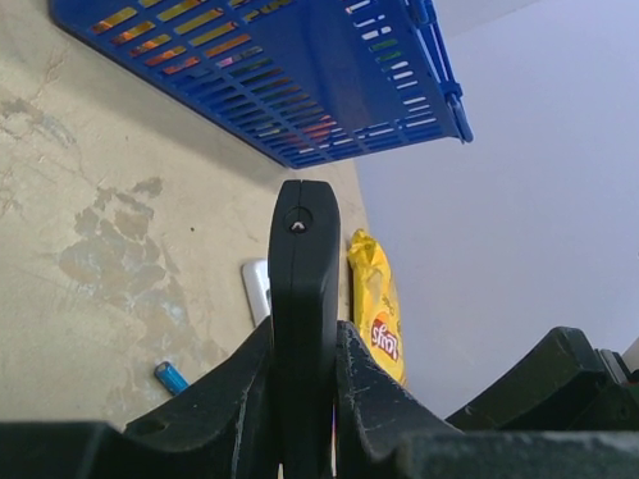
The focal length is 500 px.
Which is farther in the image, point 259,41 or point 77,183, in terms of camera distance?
point 259,41

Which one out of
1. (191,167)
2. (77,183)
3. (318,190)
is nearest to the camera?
(318,190)

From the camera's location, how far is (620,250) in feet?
2.402

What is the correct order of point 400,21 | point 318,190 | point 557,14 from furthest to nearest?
point 557,14, point 400,21, point 318,190

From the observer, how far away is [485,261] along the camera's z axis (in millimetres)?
810

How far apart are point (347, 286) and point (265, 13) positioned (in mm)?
410

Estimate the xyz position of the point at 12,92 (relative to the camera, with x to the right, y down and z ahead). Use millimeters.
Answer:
(-162, -77, 268)

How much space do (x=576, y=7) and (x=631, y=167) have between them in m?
0.292

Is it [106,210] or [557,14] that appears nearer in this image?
[106,210]

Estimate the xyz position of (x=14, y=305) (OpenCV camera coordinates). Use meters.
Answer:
(-0.142, 0.031, 0.235)

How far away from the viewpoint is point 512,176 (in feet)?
2.679

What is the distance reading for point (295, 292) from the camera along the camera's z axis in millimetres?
89

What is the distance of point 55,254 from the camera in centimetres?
26.4

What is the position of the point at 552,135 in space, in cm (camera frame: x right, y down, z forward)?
(38.1, -17.0, 80.1)

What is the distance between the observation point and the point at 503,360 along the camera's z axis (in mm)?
774

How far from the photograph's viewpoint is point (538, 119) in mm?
815

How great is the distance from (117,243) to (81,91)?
98mm

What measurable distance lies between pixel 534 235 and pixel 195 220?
1.947 feet

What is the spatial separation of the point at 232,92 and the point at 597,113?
64.2cm

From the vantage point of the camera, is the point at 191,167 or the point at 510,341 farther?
the point at 510,341

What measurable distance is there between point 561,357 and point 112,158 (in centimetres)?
28.2

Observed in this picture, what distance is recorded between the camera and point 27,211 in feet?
0.840

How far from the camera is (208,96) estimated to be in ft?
1.343
